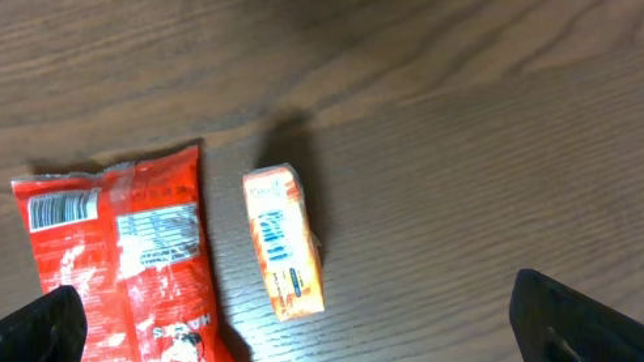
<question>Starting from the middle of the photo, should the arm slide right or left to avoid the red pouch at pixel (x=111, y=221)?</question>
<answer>right</answer>
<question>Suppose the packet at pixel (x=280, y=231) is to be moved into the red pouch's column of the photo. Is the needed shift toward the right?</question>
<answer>no</answer>
